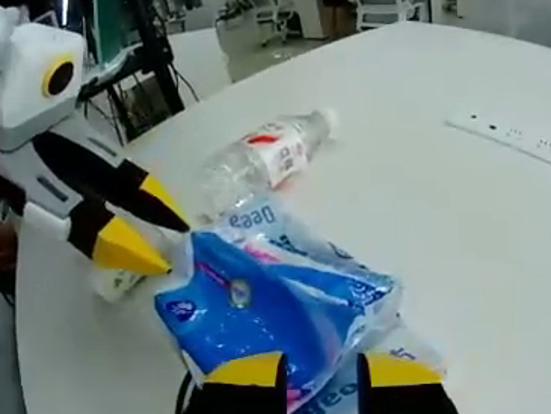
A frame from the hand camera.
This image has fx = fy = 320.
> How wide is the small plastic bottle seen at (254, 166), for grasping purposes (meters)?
0.056 m.
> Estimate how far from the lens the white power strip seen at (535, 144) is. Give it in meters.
0.306 m.
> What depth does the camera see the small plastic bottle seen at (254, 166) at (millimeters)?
287 mm.
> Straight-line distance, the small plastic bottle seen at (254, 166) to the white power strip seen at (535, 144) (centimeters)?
31.9 cm.
